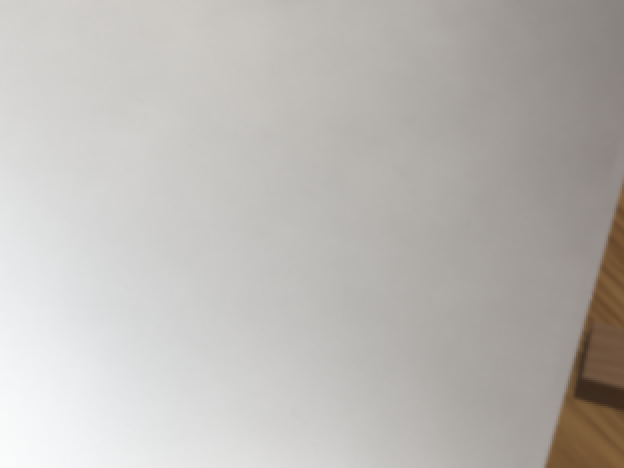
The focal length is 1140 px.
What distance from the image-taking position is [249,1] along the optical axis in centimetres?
39.2

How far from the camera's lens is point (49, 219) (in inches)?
13.40

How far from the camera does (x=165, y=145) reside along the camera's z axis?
1.170 ft

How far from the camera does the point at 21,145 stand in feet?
1.170

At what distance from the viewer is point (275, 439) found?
11.77 inches

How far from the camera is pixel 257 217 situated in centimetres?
34.1

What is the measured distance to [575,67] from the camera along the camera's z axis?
0.375m

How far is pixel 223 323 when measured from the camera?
320 mm
